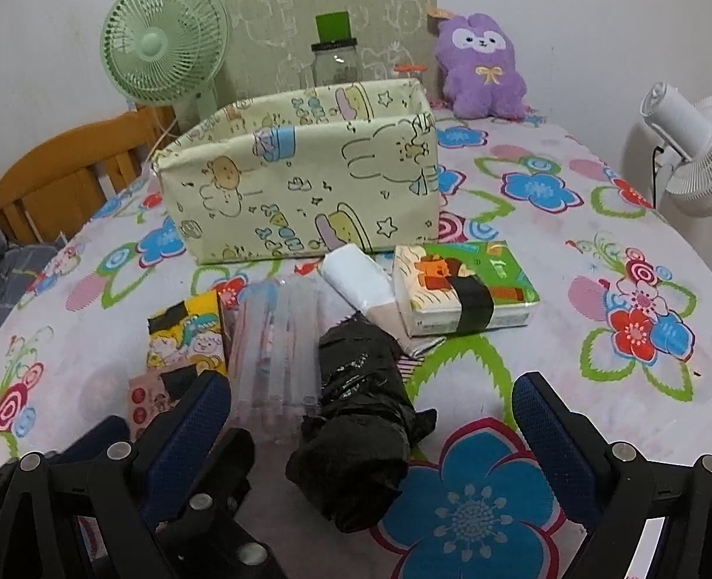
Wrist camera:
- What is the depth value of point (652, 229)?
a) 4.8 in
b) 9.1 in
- b
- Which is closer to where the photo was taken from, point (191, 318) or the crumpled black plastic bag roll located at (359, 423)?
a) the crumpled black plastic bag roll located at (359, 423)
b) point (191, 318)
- a
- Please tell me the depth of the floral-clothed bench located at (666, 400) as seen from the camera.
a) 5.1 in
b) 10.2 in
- a
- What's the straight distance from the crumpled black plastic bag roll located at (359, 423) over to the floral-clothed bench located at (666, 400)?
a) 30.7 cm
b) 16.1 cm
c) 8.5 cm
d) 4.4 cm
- b
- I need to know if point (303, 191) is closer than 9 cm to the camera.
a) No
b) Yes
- a
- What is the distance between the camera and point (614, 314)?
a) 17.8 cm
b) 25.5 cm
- a
